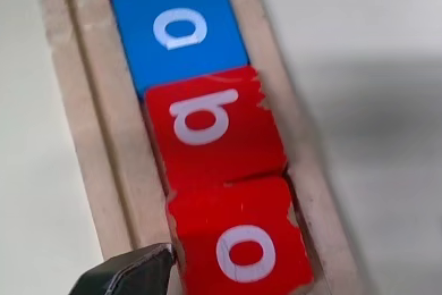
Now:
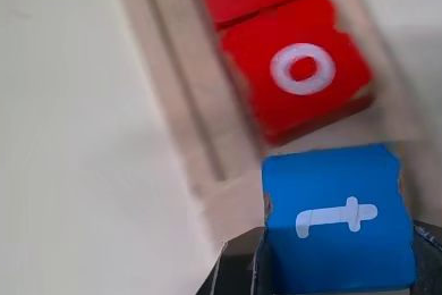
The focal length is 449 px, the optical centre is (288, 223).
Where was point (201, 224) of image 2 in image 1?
out of view
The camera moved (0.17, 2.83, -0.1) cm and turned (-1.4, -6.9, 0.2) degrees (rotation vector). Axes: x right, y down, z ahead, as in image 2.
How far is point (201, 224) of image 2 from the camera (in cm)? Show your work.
Same point in image 1: out of view, so can't triangulate
Depth by eye ≈ 12.7 cm
